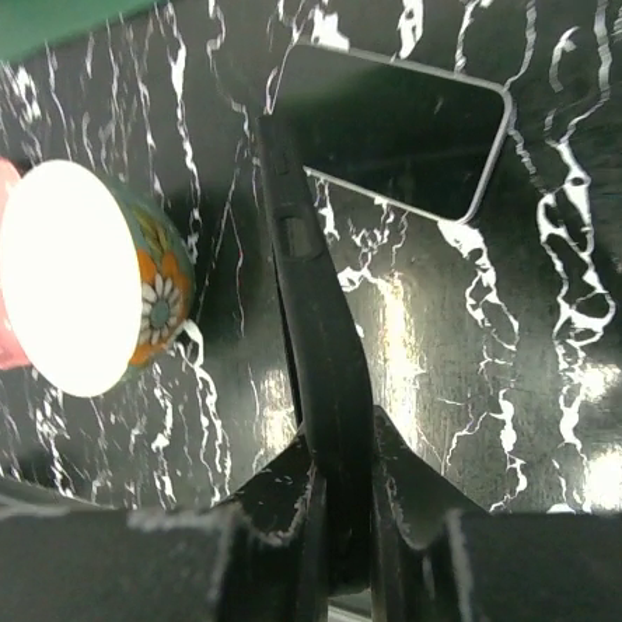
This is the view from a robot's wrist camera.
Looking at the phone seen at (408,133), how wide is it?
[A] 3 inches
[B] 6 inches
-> A
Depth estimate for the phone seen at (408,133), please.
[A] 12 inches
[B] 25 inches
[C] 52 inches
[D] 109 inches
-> A
